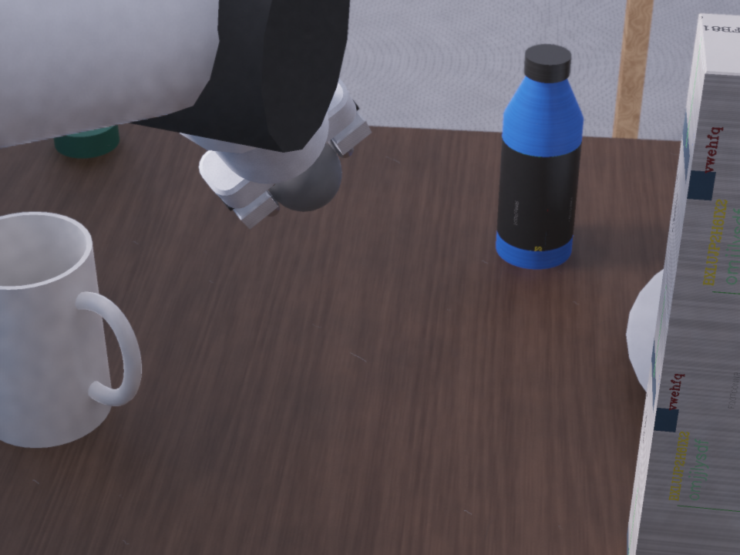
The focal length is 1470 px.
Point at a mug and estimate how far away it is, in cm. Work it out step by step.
Location: (55, 334)
Edge pixels: (70, 219), (70, 441)
Size in pixels = 441 - 219 = 222 px
Real size ≈ 13.0 cm
Distance from the camera = focal length * real size / size in pixels = 1470 * 13.0 / 222 = 86.1 cm
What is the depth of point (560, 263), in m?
1.01
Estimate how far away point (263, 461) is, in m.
0.85
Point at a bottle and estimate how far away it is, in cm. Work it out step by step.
Location: (539, 163)
Edge pixels: (532, 268), (548, 44)
Size in pixels = sqrt((548 - 532)^2 + (268 - 44)^2) = 225 px
Real size ≈ 15.5 cm
Distance from the camera = focal length * real size / size in pixels = 1470 * 15.5 / 225 = 101.3 cm
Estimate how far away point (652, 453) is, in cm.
69.5
